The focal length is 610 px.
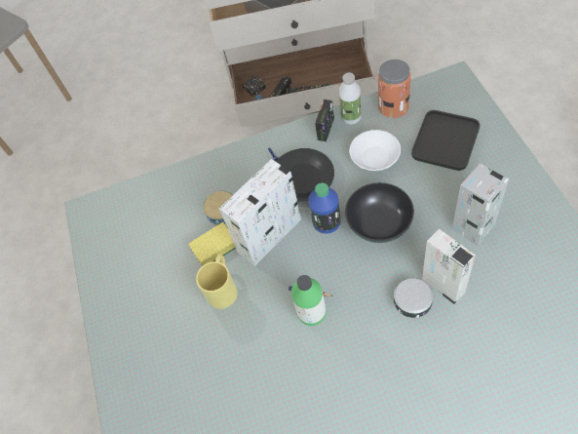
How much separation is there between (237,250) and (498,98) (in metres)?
1.624

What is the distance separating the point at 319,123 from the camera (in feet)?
5.142

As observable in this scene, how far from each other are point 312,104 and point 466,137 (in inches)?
45.36

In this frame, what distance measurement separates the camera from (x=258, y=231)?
137.7 cm

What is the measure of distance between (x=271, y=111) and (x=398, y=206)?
50.24 inches

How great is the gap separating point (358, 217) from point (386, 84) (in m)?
0.348

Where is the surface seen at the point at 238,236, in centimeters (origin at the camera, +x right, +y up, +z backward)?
(-11.4, -4.4, -136.6)

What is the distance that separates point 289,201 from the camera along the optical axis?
1411mm

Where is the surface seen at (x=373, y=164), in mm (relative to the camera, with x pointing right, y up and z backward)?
(218, 135, -1564)

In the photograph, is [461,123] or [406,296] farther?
[461,123]

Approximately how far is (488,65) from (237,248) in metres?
1.765

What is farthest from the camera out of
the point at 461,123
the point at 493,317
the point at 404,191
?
the point at 461,123

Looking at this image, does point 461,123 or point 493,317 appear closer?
point 493,317

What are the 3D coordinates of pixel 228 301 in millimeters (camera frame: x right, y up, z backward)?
(-139, -195, -1397)

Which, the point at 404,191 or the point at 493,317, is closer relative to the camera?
the point at 493,317

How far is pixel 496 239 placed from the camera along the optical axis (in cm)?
141.4

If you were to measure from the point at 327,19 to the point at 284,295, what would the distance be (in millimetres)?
1261

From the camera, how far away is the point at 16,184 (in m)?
2.694

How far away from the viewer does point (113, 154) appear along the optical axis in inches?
106.76

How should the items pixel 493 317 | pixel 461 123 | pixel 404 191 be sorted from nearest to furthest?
pixel 493 317
pixel 404 191
pixel 461 123

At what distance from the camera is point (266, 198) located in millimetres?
1321

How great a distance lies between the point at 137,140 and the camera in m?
2.735

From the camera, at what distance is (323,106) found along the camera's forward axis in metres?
1.594
